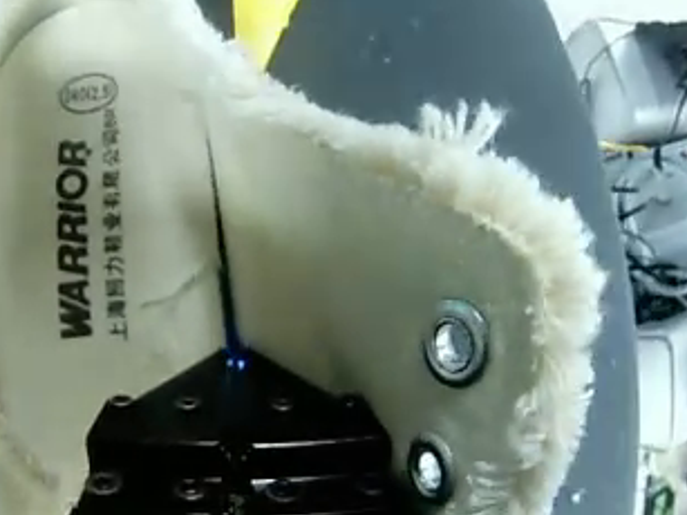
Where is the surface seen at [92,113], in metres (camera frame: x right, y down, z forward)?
(-0.066, -0.038, 0.109)

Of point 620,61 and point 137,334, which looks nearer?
point 137,334

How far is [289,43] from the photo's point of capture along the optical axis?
0.482 ft

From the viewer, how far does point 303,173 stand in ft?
0.255

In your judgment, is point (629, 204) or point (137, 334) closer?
point (137, 334)

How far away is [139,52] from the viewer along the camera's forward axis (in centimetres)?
11.1

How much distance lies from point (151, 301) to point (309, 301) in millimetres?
44

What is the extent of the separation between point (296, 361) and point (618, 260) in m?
0.132

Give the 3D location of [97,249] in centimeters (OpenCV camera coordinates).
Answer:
(-6.0, -0.1, 10.6)

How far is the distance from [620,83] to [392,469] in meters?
0.862

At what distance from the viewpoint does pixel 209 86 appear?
3.54 inches

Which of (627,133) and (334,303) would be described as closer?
(334,303)

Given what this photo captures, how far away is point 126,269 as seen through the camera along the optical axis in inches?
4.24

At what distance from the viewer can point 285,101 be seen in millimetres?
79

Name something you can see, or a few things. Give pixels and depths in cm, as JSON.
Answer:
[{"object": "printed insole", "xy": [110, 242], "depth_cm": 10.7}]

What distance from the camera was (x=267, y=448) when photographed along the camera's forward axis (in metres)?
0.073

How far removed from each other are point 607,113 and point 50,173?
886 millimetres

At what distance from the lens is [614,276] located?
0.521 feet
